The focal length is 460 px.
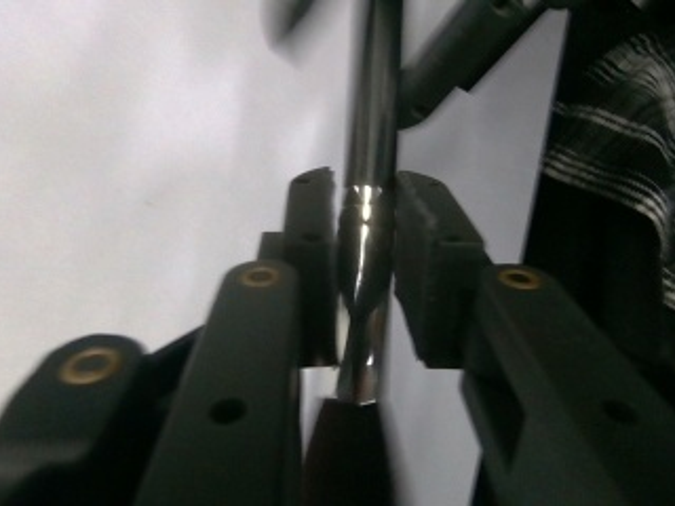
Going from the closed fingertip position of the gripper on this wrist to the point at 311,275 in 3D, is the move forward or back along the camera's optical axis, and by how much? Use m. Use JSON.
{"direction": "back", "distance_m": 0.026}

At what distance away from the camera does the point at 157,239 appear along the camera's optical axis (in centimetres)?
15.0

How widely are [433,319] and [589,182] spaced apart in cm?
17.5

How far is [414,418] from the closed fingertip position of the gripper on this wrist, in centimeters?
7.9

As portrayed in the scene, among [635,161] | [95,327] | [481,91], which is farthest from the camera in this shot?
[635,161]

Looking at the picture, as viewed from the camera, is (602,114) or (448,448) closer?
(448,448)

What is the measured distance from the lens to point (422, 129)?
0.560 feet

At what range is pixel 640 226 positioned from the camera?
20.3 centimetres

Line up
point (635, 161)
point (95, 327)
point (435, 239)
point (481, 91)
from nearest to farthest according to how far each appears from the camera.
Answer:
point (435, 239), point (95, 327), point (481, 91), point (635, 161)

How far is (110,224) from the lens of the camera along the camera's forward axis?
149 mm

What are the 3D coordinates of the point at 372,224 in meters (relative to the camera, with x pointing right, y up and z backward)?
(0.007, 0.006, -0.096)

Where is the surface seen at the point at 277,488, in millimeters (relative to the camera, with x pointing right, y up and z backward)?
(-6, -23, -44)

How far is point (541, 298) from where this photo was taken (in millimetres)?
71

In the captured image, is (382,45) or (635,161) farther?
(635,161)

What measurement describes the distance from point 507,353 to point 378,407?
0.040 m

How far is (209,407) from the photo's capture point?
0.172ft

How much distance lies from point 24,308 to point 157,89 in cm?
8.3

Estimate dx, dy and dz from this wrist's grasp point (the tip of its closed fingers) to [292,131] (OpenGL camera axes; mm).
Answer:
(-21, 39, -55)

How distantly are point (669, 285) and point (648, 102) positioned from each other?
8.8 cm

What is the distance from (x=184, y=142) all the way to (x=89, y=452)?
126 millimetres

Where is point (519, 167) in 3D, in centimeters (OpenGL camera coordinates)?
(7.0, 3.3, -17.5)

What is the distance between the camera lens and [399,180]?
100 mm

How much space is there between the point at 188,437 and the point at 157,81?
143 millimetres

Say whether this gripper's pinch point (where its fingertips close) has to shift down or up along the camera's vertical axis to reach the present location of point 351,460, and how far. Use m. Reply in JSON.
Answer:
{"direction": "down", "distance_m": 0.045}

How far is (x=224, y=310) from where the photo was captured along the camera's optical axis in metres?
0.069

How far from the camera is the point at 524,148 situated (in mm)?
176

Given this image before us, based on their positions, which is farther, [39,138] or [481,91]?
[481,91]
